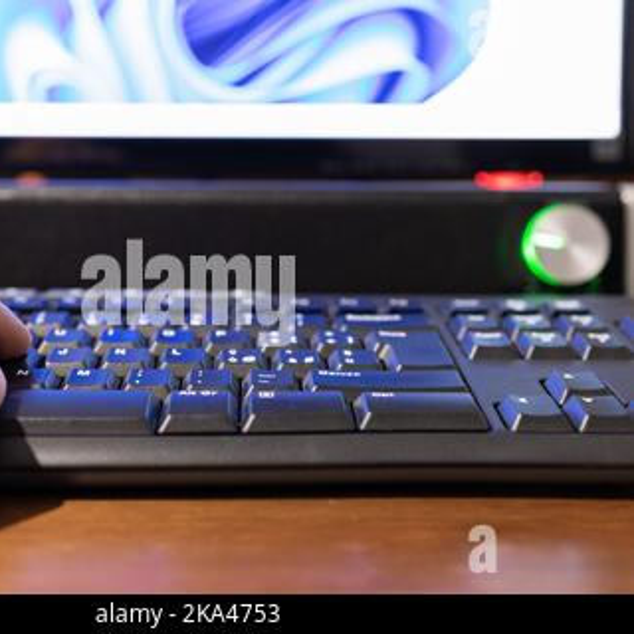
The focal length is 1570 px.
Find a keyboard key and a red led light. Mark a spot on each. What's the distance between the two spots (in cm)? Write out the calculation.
Keyboard key: pixel (80, 413), depth ≈ 47.8 cm
Red led light: pixel (510, 181), depth ≈ 65.9 cm
Offset in the image plane ≈ 18.9 cm
Depth offset = 65.9 − 47.8 = 18.1 cm
Distance = √(offset in the image plane² + depth offset²) = √(18.9² + 18.1²) = 26.2 cm
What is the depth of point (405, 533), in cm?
44.8
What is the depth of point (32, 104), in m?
0.644
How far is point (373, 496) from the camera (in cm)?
47.0
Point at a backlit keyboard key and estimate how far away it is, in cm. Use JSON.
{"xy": [383, 381], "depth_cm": 49.6}
